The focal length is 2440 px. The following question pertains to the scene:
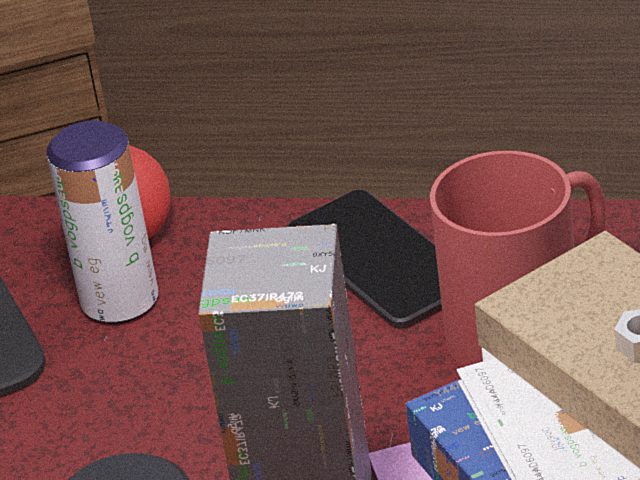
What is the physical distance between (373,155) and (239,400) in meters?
1.63

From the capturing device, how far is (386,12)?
3216 millimetres

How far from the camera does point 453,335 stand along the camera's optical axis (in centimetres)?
154.5

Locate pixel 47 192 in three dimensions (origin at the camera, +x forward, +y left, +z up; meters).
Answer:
(2.964, 0.331, 0.058)

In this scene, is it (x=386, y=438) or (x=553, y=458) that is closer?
(x=553, y=458)

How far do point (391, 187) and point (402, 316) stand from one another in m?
1.33

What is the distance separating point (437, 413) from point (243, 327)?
4.51 inches

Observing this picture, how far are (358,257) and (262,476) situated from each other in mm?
286

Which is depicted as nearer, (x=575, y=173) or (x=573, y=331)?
(x=573, y=331)

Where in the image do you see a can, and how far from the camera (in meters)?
[103, 221], 1.571 meters

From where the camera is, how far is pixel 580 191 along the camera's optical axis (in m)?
2.86

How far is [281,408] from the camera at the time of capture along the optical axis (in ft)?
4.45

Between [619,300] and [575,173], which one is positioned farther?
[575,173]

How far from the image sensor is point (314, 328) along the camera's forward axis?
1319 millimetres

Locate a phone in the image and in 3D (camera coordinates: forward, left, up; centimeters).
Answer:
[382,257], at (163.7, -4.2, -1.2)

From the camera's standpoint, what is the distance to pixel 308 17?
3.23 m

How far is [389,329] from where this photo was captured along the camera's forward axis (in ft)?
5.22

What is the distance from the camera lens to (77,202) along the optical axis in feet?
5.13

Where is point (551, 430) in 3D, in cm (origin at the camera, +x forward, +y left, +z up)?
(127.9, -12.1, -10.0)
